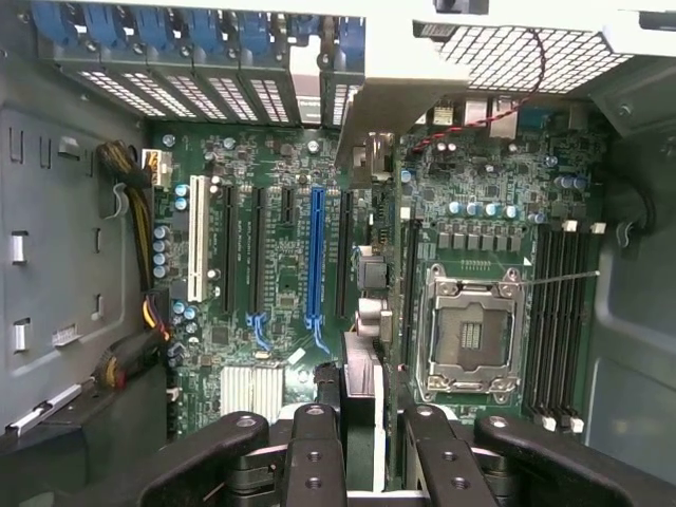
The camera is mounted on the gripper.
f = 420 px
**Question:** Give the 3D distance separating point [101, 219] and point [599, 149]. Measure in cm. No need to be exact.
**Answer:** 33 centimeters

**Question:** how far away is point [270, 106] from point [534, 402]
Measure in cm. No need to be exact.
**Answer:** 28 centimeters

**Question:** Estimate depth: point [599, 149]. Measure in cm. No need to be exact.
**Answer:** 30 centimeters

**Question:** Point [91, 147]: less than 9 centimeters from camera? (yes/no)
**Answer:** no

